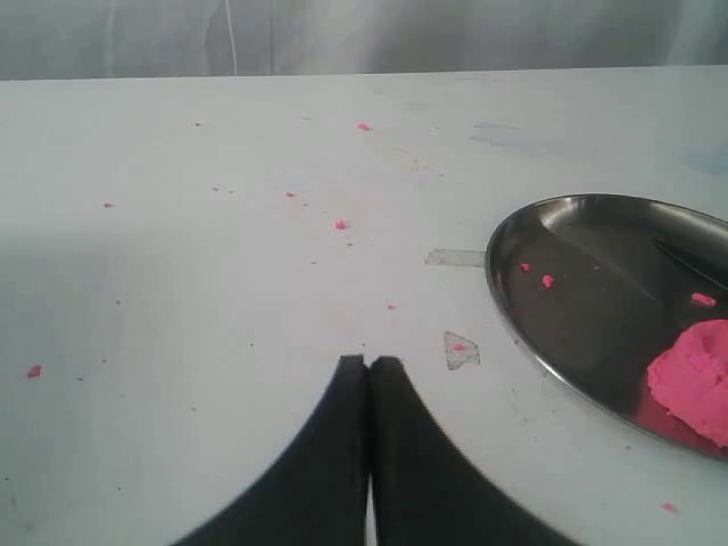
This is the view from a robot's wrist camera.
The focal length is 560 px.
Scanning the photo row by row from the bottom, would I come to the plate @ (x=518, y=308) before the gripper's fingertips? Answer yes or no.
no
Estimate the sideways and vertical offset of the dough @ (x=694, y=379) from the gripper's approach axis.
right: 17.7 centimetres, then down: 10.2 centimetres
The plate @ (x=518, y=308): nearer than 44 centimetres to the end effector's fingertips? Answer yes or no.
yes
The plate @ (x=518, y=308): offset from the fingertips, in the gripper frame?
right: 10.1 centimetres, then down: 9.6 centimetres, then forward: 23.3 centimetres
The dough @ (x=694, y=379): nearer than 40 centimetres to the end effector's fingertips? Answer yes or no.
yes
